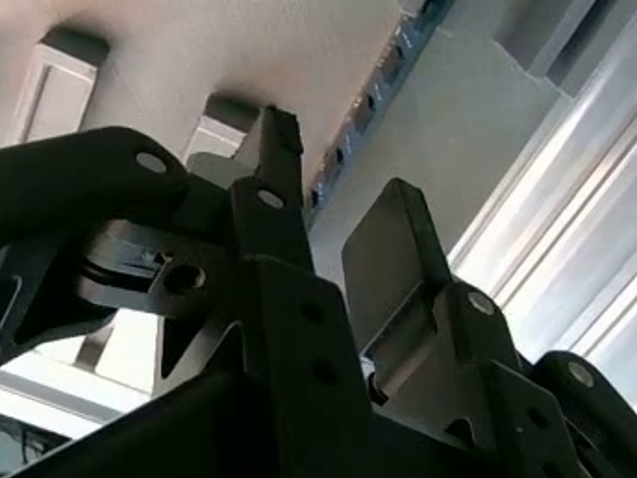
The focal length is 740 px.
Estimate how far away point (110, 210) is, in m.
0.10
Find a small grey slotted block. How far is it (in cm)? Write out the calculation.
Location: (67, 58)
Edge pixels: (25, 80), (87, 102)
Apparent size = √((87 - 25)² + (102 - 80)²) = 66 px
Actual size ≈ 1.7 cm
Depth = focal length × actual size / apparent size = 740 × 1.7 / 66 = 19.1 cm
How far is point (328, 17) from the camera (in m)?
0.20
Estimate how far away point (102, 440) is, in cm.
7.1
